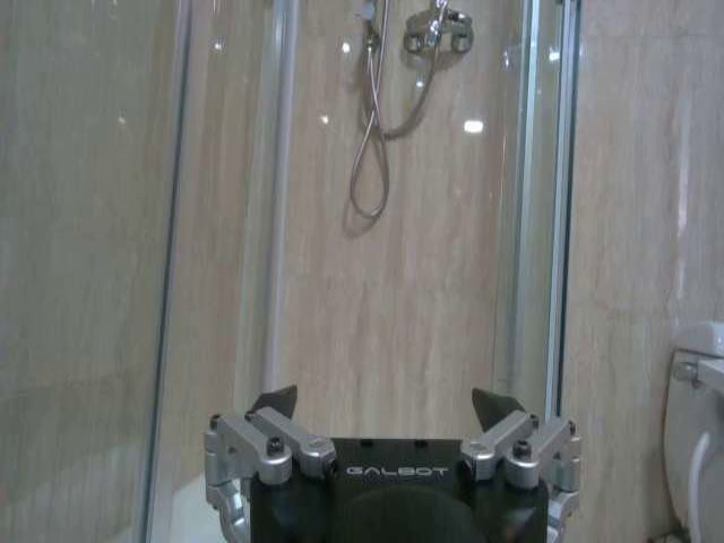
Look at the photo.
- Checking: how far is the point at (636, 520) from my camera right now?
- 963 mm
- Checking: how far is the point at (397, 267) from my camera right now?
- 1103 mm
- Checking: how far is the point at (362, 405) from my camera right now?
- 1085 mm
- Checking: how far is the point at (589, 111) from my camera right now?
- 1053 mm
- Checking: how far is the point at (384, 224) from my camera right now?
- 1118 mm
